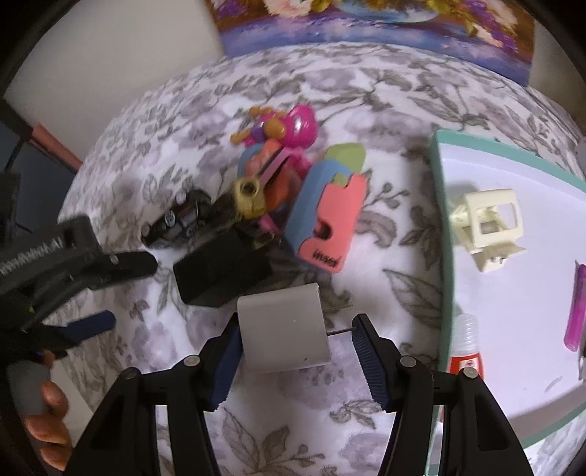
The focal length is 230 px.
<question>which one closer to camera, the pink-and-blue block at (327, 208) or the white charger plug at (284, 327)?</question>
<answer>The white charger plug</answer>
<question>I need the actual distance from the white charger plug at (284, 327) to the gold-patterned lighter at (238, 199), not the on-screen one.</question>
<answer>6.4 cm</answer>
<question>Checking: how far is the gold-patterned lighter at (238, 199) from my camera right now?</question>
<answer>10.3 cm</answer>
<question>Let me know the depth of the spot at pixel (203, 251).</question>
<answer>12.6 cm</answer>
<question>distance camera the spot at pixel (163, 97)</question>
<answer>32.9 cm</answer>
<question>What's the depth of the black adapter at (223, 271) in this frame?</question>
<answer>12.0 cm</answer>
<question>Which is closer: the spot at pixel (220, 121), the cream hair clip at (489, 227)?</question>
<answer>The cream hair clip at (489, 227)</answer>
